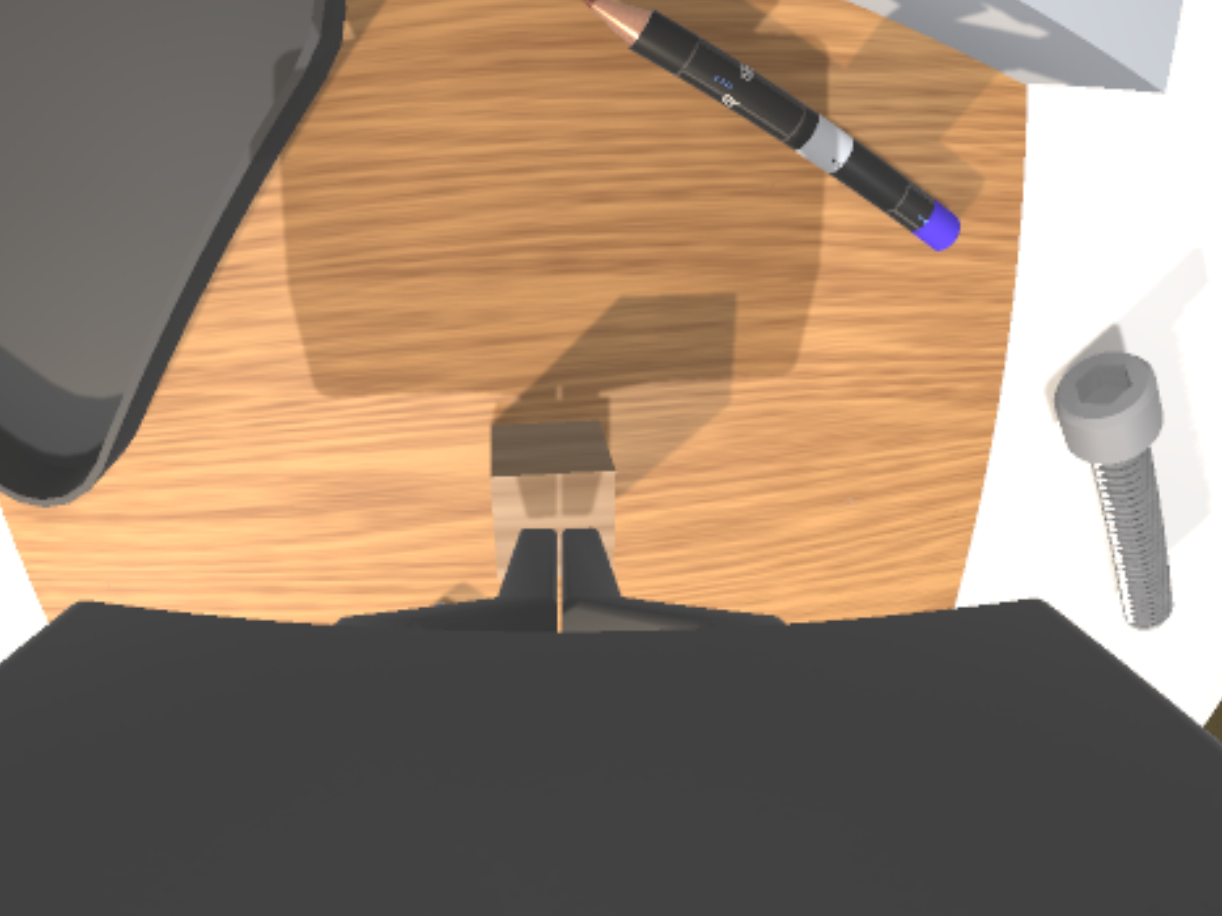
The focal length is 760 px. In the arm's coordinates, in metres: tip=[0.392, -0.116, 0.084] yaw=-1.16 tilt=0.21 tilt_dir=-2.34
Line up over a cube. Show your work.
Cube: at (550, 482)
Where the gripper would land: (547, 500)
Error right in the picture ≈ 0.001 m
Error up in the picture ≈ 0.004 m
Picture right, in the arm's axes = (cos(yaw), sin(yaw)) = (cos(-1.16), sin(-1.16)) = (0.399, -0.917)
Picture up, in the arm's axes = (-sin(yaw), cos(yaw)) = (0.917, 0.399)
Move = error right × picture right + error up × picture up = 0.001 × (0.399, -0.917) + 0.004 × (0.917, 0.399) = (0.004, 0.001) m
Target = tip + move = (0.392, -0.116) + (0.004, 0.001) = (0.396, -0.115) m
Distance to move = √(0.004² + 0.001²) = 0.004 m
Lined up before the move (within 0.02 m)? 0.004 < 0.02, so yes
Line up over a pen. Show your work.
Pen: at (778, 116)
Where the gripper would land: (547, 500)
Error right in the picture ≈ 0.048 m
Error up in the picture ≈ 0.076 m
Picture right, in the arm's axes = (cos(yaw), sin(yaw)) = (cos(-1.16), sin(-1.16)) = (0.399, -0.917)
Picture up, in the arm's axes = (-sin(yaw), cos(yaw)) = (0.917, 0.399)
Move = error right × picture right + error up × picture up = 0.048 × (0.399, -0.917) + 0.076 × (0.917, 0.399) = (0.089, -0.014) m
Target = tip + move = (0.392, -0.116) + (0.089, -0.014) = (0.481, -0.130) m
Distance to move = √(0.089² + (-0.014)²) = 0.090 m
Lined up before the move (within 0.02 m)? 0.090 ≥ 0.02, so no
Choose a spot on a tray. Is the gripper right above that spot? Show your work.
Tray: at (51, 116)
Where the gripper would land: (547, 500)
Error right in the picture ≈ -0.108 m
Error up in the picture ≈ 0.083 m
Picture right, in the arm's axes = (cos(yaw), sin(yaw)) = (cos(-1.16), sin(-1.16)) = (0.399, -0.917)
Picture up, in the arm's axes = (-sin(yaw), cos(yaw)) = (0.917, 0.399)
Move = error right × picture right + error up × picture up = -0.108 × (0.399, -0.917) + 0.083 × (0.917, 0.399) = (0.033, 0.132) m
Target = tip + move = (0.392, -0.116) + (0.033, 0.132) = (0.425, 0.016) m
Distance to move = √(0.033² + 0.132²) = 0.136 m
Lined up (within 0.02 m)? 0.136 ≥ 0.02, so no
